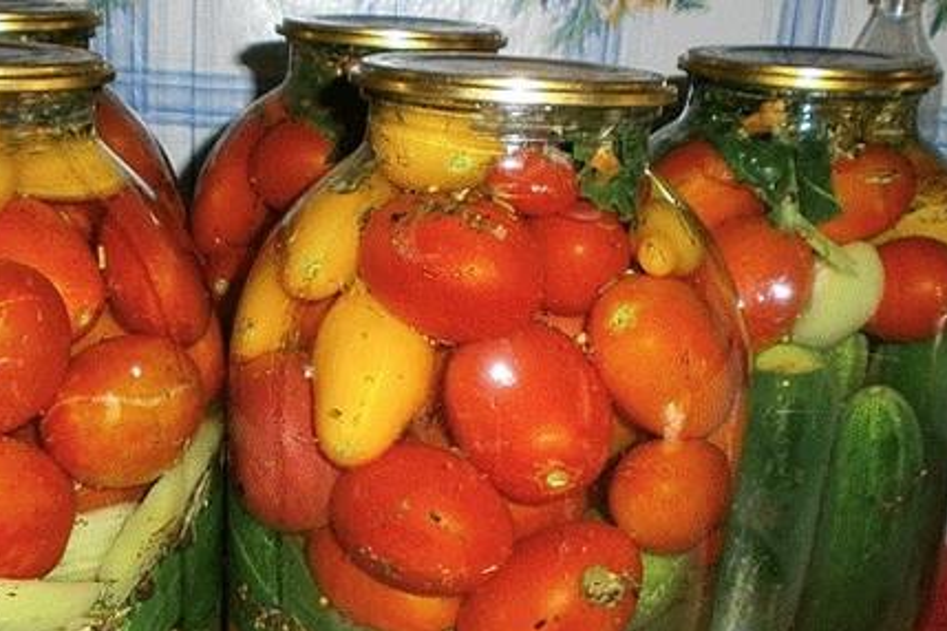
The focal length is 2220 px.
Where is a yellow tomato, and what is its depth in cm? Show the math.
Position in the image: (367, 378)
Endpoints: (354, 466), (376, 298)
Span in pixels = √((376 − 354)² + (466 − 298)²) = 169 px
Actual span ≈ 4.6 cm
Depth = focal length × actual span / span in pixels = 2220 × 4.6 / 169 = 60.4 cm
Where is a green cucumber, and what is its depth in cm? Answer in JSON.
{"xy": [771, 521], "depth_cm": 74.7}
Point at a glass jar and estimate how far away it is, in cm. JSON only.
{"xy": [480, 477], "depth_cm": 61.0}
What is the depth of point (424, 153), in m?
0.628
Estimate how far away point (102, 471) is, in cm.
61.2
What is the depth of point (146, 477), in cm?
63.0
